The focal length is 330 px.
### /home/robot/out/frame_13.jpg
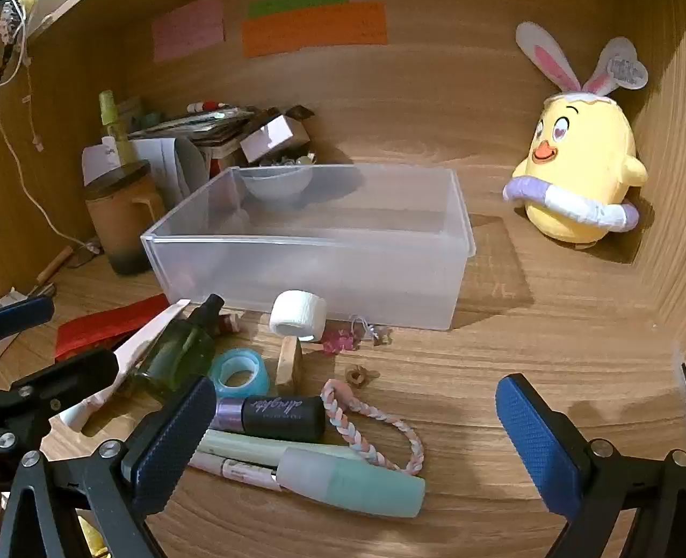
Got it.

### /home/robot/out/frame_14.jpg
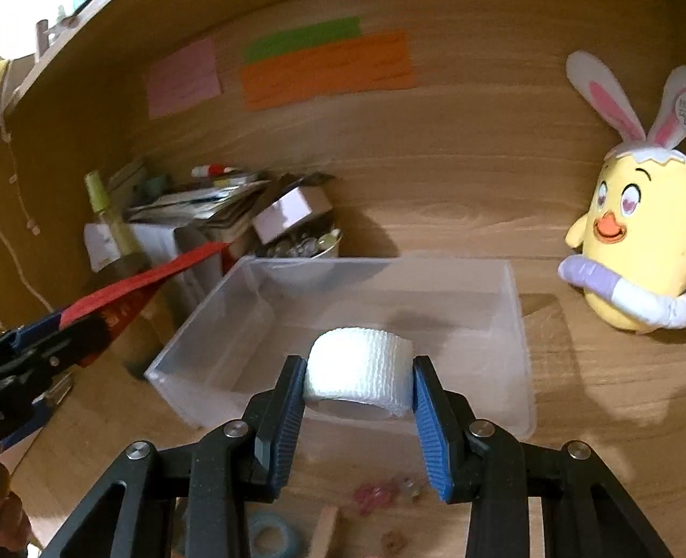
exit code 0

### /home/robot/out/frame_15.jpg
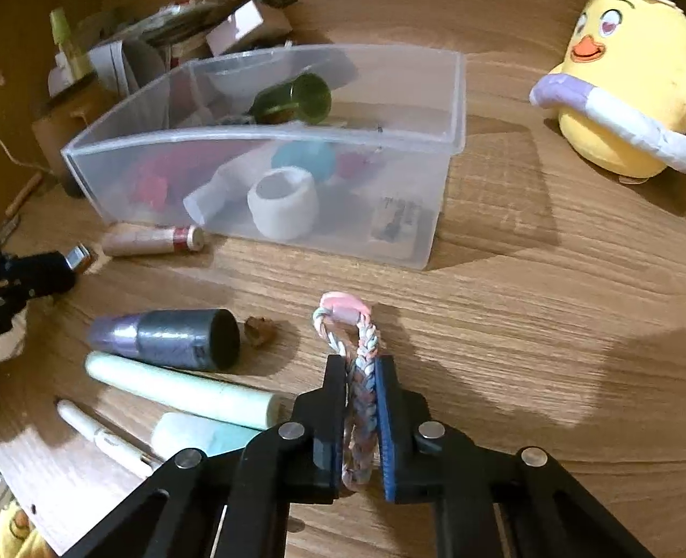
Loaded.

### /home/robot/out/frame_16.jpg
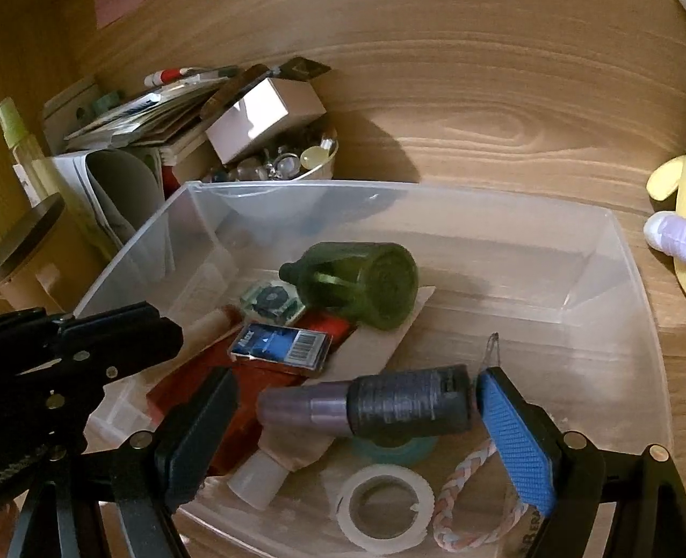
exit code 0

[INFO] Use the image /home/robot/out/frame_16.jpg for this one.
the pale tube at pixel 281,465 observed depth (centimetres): 13
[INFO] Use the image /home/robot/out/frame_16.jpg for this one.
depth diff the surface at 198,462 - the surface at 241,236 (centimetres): -14
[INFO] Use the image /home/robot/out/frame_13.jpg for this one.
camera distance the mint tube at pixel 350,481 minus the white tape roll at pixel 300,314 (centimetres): -9
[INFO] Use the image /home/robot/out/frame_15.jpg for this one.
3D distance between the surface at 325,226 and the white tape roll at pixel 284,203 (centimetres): 2
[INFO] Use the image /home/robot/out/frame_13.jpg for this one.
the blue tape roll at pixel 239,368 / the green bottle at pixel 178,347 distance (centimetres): 5
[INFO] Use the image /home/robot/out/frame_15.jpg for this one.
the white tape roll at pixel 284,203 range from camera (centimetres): 15
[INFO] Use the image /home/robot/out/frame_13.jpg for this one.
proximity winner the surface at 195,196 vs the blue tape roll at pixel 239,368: blue tape roll at pixel 239,368
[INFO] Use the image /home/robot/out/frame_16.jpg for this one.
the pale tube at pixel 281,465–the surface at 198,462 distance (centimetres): 6
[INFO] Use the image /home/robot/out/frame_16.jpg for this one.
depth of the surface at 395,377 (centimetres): 11
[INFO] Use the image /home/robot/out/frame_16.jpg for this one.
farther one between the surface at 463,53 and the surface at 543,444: surface at 463,53
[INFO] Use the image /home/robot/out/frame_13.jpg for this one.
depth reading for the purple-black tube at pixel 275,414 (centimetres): 17
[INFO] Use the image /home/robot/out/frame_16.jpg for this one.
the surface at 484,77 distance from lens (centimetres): 20
